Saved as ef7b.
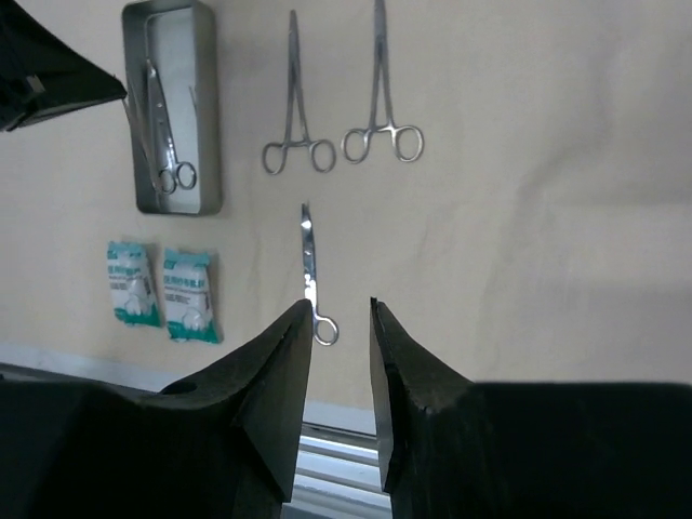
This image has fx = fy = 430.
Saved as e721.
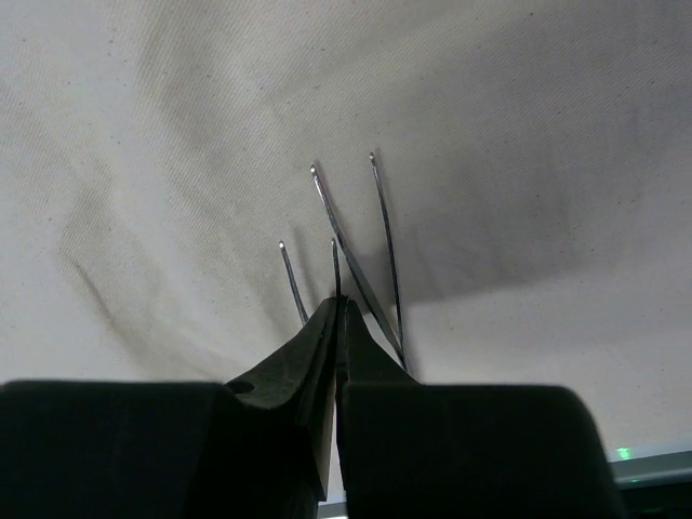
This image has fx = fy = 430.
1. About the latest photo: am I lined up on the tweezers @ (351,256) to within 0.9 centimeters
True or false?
false
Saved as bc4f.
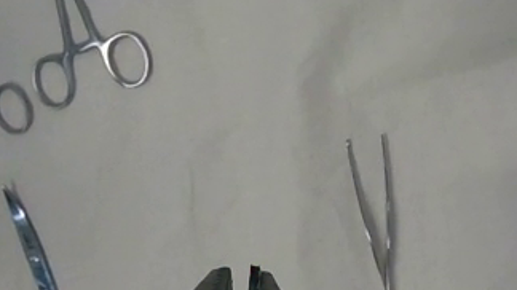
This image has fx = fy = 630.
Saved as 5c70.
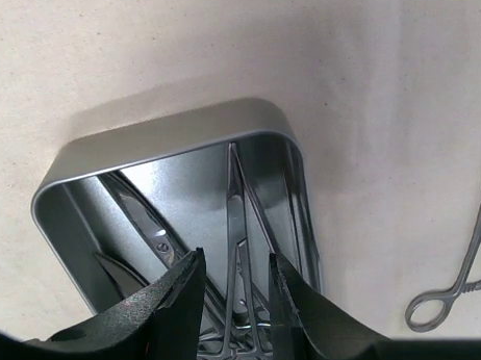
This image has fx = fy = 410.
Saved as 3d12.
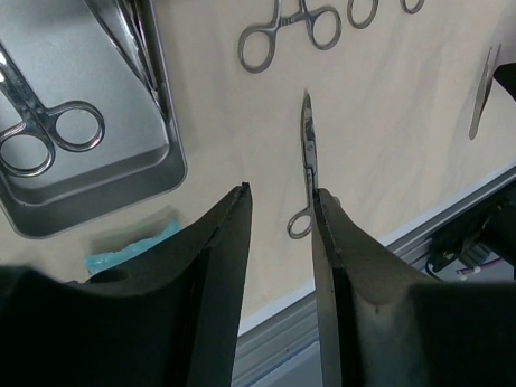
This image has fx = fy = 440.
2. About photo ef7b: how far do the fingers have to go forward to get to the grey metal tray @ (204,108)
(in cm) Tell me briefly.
Around 28.4 centimeters forward.
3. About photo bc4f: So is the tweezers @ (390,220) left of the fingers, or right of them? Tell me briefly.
Confirmed: right.
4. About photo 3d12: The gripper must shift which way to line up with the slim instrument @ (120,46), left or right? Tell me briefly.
Left, that's it.
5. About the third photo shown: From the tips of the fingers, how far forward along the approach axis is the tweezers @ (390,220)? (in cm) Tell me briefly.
About 11.9 centimeters along the axis.
